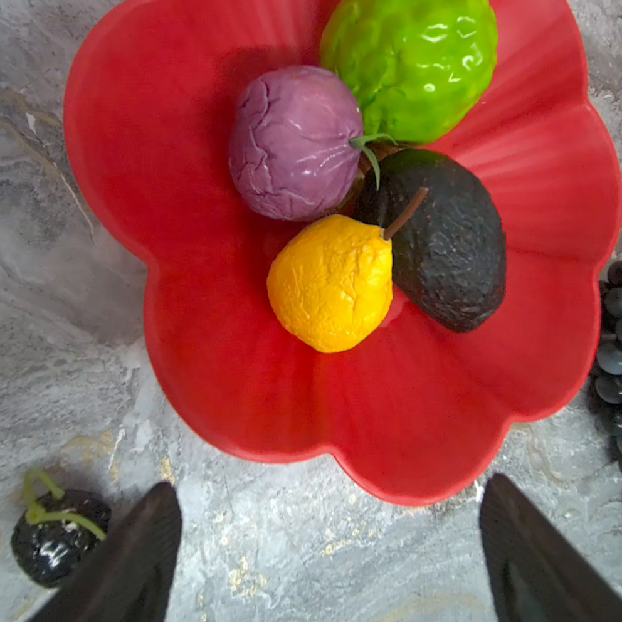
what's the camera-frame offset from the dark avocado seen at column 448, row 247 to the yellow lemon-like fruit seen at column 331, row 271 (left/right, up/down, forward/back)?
1.9 inches left, 0.3 inches down, 0.7 inches back
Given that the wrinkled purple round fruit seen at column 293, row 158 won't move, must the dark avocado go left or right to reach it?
left
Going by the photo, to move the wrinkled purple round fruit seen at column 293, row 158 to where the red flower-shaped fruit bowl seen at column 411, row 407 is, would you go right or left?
right
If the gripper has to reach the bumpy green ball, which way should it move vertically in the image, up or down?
up
